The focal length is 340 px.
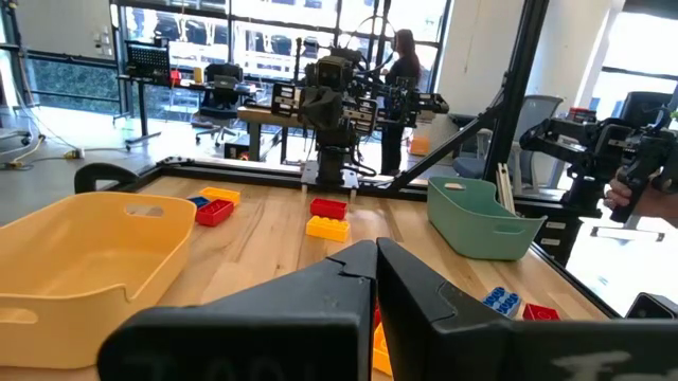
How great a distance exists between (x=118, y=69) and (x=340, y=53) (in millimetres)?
4535

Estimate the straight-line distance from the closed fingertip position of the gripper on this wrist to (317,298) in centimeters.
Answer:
4.9

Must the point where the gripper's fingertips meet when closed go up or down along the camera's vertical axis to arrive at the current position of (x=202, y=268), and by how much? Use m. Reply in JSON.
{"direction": "down", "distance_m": 0.075}

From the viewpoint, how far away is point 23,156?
10.111ft

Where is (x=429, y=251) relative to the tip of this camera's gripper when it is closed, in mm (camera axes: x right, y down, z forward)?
(131, 75, 447)

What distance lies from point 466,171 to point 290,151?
5.351 feet

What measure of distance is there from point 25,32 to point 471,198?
521.0 centimetres

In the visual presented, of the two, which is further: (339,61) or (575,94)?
(575,94)

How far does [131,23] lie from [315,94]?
4.47m

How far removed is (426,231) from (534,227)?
0.18 metres

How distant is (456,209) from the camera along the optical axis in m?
0.54

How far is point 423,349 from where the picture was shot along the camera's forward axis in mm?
62

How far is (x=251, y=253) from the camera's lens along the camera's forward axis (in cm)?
48.1

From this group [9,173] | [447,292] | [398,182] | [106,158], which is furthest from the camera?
[106,158]

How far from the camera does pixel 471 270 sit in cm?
51.4

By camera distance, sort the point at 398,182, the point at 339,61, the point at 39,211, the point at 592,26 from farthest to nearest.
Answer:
the point at 592,26 > the point at 398,182 > the point at 339,61 > the point at 39,211

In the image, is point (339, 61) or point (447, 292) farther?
point (339, 61)

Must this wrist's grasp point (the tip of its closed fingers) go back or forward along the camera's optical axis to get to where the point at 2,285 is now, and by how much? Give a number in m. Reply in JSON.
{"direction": "forward", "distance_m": 0.197}

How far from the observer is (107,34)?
3.94 meters

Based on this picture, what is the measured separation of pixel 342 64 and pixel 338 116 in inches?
3.59

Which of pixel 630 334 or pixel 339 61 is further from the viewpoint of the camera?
pixel 339 61

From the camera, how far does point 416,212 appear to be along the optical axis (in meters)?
0.72

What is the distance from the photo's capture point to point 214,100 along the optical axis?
3.79 metres

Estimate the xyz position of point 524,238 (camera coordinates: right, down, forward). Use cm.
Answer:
(28.3, 7.0, 52.9)

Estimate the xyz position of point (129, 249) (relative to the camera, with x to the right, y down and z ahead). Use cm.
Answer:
(-26.9, 7.0, 43.0)

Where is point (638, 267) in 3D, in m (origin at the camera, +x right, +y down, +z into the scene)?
(2.267, 0.564, 2.600)

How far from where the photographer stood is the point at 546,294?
475 millimetres
